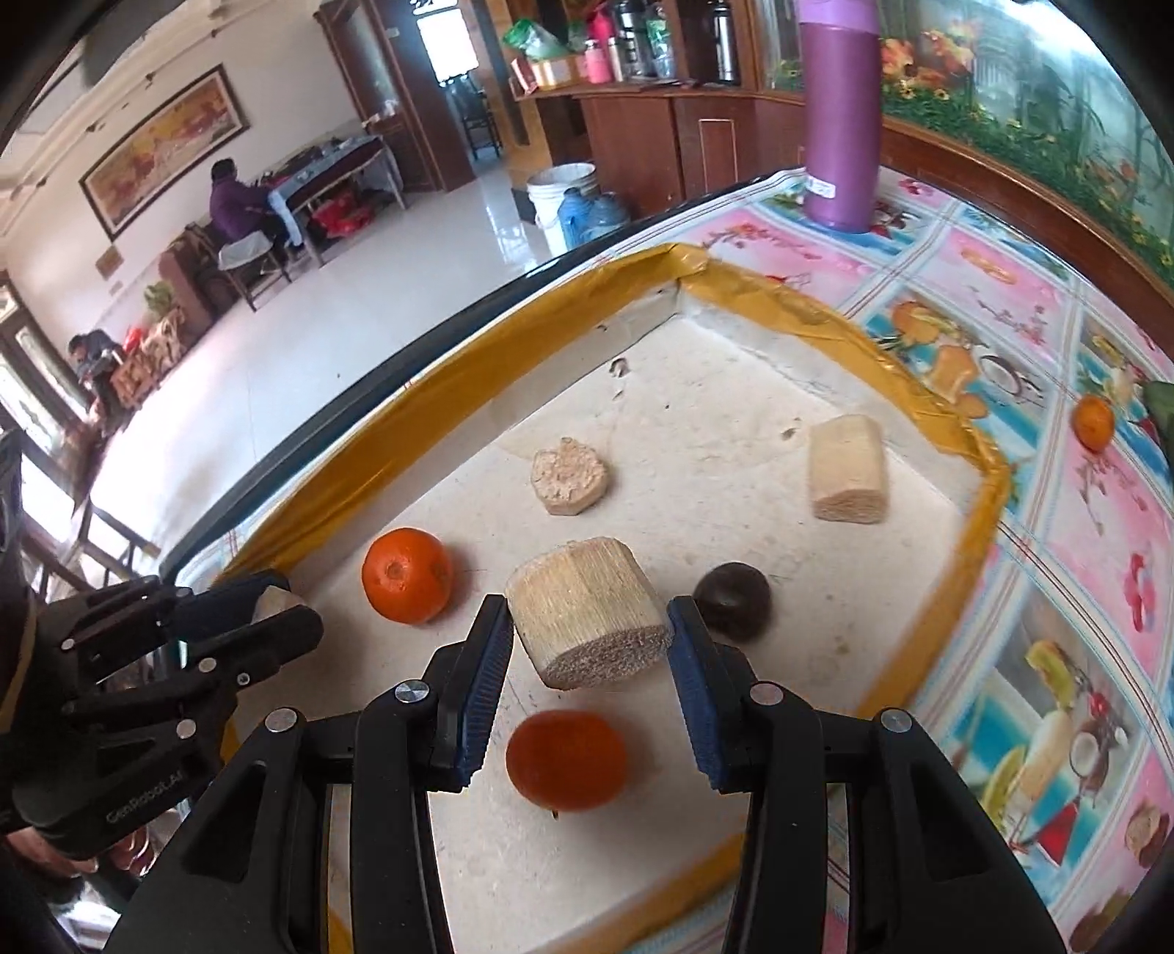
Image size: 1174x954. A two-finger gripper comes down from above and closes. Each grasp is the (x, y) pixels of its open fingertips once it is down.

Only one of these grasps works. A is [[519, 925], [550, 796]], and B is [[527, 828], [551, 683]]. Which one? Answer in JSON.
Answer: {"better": "B", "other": "finger_hits_object"}

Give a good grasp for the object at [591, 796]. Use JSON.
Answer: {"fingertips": [[564, 682], [588, 841]]}

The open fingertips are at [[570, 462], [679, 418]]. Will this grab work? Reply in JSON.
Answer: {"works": false, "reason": "finger_hits_object"}

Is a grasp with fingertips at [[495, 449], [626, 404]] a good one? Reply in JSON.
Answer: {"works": false, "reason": "misses"}

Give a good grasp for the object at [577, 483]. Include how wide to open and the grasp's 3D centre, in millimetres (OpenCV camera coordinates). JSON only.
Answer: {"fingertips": [[512, 508], [629, 462]], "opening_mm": 50, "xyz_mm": [-5, -2, 179]}

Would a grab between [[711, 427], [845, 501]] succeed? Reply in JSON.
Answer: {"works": false, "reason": "finger_hits_object"}

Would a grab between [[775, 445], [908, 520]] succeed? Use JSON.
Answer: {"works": true}

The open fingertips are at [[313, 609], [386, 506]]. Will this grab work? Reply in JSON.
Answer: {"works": false, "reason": "misses"}

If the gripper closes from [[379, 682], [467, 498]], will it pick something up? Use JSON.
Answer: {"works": true}

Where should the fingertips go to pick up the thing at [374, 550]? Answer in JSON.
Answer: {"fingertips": [[378, 646], [462, 528]]}

